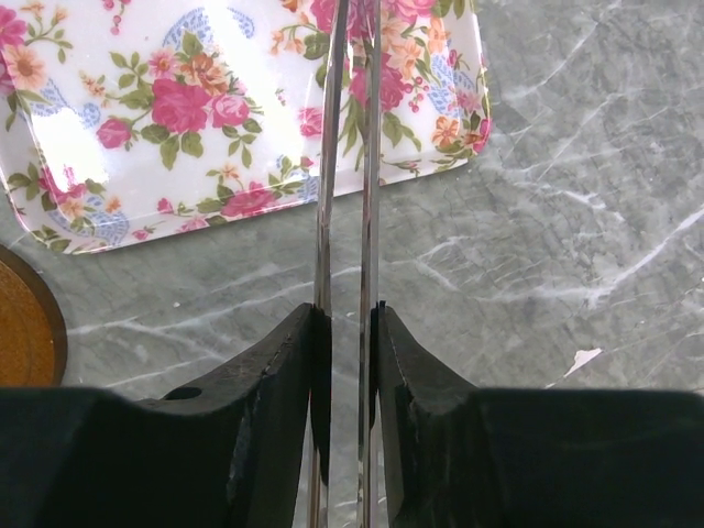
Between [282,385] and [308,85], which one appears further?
[308,85]

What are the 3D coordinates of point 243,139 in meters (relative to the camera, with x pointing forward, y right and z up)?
(0.200, -0.054, 0.056)

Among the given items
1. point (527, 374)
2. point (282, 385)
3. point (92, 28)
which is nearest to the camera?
point (282, 385)

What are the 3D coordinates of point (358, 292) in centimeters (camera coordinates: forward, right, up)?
(22.5, -0.1, -1.6)

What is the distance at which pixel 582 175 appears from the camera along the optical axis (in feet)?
0.78

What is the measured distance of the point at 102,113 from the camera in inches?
7.38

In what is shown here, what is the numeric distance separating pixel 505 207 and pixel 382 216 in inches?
2.69

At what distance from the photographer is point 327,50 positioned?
0.20 meters

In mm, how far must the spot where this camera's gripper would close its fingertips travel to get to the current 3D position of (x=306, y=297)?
74

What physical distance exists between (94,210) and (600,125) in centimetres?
26.0

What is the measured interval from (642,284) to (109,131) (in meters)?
0.30

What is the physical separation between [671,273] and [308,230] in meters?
0.22

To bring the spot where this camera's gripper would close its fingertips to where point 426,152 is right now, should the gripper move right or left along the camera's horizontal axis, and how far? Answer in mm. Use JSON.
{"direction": "right", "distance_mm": 38}

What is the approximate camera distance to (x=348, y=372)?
0.23m

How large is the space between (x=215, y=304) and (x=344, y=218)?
77 mm

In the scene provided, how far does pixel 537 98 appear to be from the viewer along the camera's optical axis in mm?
226

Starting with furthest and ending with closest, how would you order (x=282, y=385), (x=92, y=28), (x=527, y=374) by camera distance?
(x=527, y=374) > (x=92, y=28) > (x=282, y=385)

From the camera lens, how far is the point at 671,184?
250 mm

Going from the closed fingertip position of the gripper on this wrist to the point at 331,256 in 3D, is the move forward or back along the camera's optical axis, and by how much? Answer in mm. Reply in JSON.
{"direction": "forward", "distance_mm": 70}

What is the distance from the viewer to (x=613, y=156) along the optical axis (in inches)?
9.44

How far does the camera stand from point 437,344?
23.8 cm

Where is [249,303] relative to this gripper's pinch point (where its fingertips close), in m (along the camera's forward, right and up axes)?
(0.066, -0.050, -0.002)

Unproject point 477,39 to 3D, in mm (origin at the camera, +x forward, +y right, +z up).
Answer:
(202, 55, 104)

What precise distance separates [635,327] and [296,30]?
0.829 feet

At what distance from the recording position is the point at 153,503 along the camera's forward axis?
0.144ft

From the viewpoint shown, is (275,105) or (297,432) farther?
(275,105)
